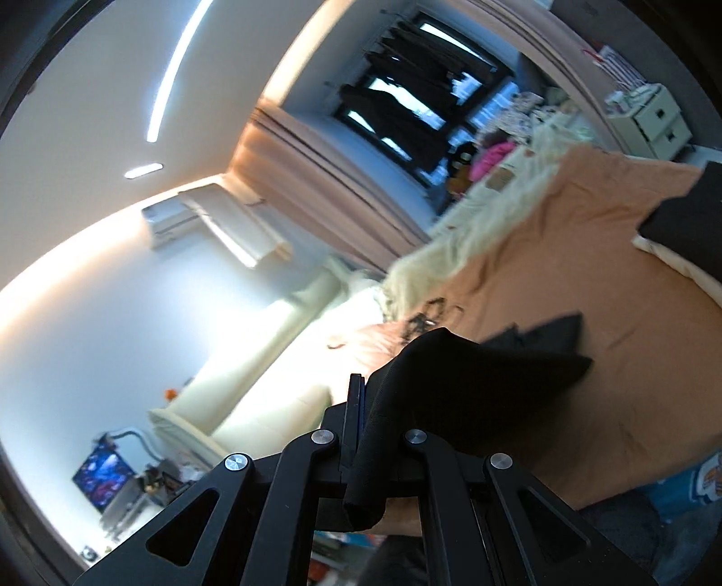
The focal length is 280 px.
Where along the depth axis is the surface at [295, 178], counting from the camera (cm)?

Maybe 192.8cm.

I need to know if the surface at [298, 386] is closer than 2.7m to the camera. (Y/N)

Y

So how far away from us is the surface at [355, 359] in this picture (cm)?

That's 136.7cm.

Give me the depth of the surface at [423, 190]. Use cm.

The surface at [423, 190] sits about 247.8cm away.

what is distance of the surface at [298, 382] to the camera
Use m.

1.445m.

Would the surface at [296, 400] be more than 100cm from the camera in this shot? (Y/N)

Y

